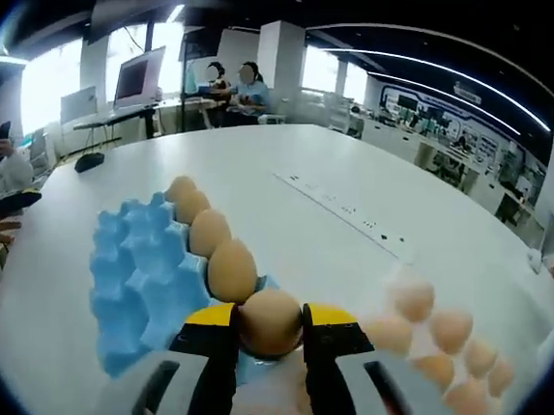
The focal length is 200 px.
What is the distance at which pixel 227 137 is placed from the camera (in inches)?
23.66

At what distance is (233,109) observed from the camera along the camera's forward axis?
6.740 ft

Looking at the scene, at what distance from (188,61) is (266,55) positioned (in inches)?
108.64

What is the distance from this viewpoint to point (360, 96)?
562.9 centimetres

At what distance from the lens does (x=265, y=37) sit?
126.12 inches

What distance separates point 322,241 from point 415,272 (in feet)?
0.440

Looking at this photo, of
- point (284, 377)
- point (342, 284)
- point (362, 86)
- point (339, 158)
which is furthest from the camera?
point (362, 86)

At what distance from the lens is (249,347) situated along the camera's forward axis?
3.91 inches

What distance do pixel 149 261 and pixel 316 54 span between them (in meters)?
5.993

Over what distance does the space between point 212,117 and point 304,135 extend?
5.800ft

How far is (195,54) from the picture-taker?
1.382 m

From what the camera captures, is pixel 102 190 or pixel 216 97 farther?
pixel 216 97

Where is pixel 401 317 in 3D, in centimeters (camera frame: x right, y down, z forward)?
(9.1, 7.9, 11.2)

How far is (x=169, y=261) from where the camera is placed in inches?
5.81

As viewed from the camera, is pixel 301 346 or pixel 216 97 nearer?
pixel 301 346

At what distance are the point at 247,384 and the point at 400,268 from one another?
0.719 feet

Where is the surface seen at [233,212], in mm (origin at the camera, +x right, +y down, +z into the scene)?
(-60, 7, 276)

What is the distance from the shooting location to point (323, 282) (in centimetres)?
19.4

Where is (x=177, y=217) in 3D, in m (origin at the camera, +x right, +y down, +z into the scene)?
(-0.105, 0.011, 0.196)

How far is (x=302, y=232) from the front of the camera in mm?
259

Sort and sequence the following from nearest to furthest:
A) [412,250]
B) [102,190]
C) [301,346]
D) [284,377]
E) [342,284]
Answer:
[284,377]
[301,346]
[342,284]
[412,250]
[102,190]

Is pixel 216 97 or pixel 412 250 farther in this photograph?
pixel 216 97

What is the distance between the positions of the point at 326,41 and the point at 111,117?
5.779 meters
